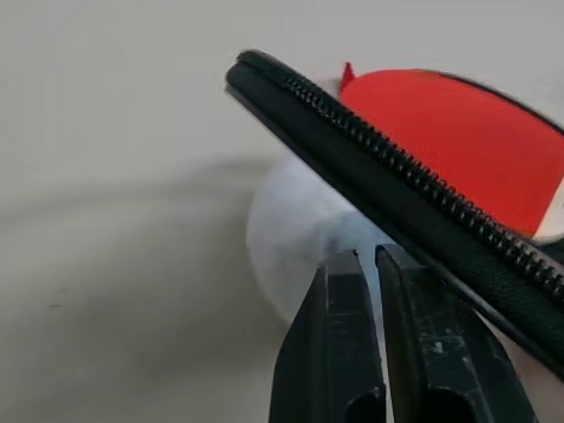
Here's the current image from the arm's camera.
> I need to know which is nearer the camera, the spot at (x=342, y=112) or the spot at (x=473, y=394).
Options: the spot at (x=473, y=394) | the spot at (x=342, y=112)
the spot at (x=473, y=394)
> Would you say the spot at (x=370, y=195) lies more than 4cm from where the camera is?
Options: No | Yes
Yes
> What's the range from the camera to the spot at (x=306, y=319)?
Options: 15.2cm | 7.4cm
7.4cm
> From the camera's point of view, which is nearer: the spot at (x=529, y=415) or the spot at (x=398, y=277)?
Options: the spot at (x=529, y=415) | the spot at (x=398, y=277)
the spot at (x=529, y=415)
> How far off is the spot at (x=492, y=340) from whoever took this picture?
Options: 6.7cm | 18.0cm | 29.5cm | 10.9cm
6.7cm
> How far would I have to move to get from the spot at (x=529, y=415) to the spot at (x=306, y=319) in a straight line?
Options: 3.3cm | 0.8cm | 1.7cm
3.3cm
